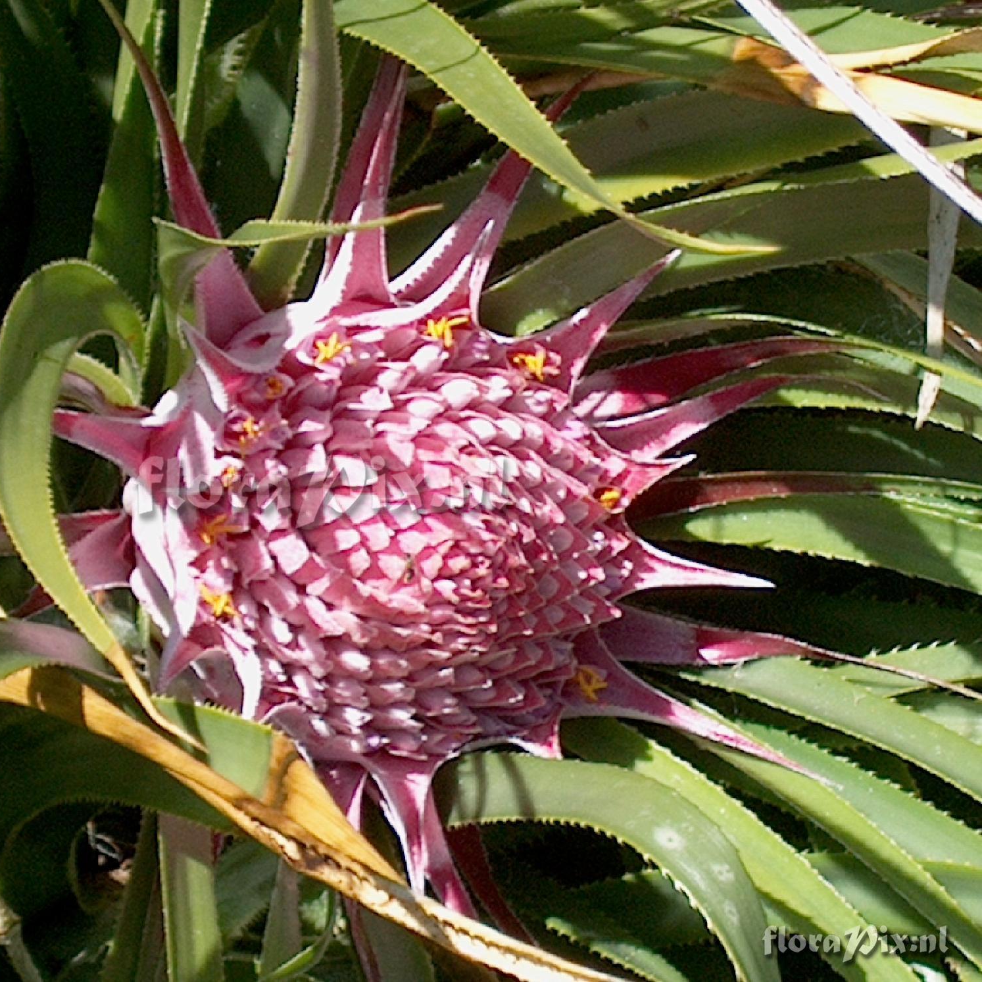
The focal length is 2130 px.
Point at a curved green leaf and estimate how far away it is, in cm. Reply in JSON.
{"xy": [25, 428], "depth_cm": 56.5}
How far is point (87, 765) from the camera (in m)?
0.653
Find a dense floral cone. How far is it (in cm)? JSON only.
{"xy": [411, 510], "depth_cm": 62.6}
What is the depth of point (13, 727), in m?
0.668
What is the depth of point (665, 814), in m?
0.643
